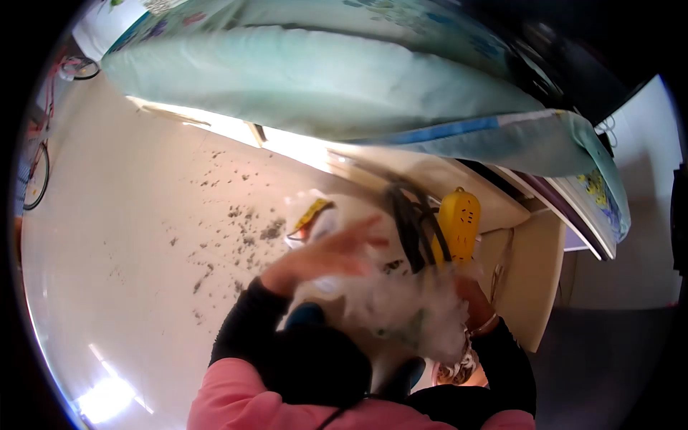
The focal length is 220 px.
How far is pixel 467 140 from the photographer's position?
0.20 metres

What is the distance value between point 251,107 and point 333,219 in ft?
0.86

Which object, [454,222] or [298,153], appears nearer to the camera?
[454,222]

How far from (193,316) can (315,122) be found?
0.64 m

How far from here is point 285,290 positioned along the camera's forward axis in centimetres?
28.8

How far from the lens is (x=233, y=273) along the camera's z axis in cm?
52.8

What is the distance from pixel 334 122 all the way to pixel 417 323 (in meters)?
0.27

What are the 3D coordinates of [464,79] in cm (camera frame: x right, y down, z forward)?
(10.9, -13.8, 16.5)

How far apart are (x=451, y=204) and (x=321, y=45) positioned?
25.3 centimetres

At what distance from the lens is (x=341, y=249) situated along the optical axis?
11.04 inches

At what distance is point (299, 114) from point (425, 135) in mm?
157

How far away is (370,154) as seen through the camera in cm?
39.3

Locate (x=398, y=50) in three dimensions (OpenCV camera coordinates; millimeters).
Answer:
(41, -159, 158)

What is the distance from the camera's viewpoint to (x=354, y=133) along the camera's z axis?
0.853ft

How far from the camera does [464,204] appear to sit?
0.28 meters

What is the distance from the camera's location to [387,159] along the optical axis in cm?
38.4

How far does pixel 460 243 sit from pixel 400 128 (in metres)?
0.17

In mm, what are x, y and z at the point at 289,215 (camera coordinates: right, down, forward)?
(-127, -9, 427)

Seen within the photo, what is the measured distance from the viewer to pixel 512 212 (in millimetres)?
363
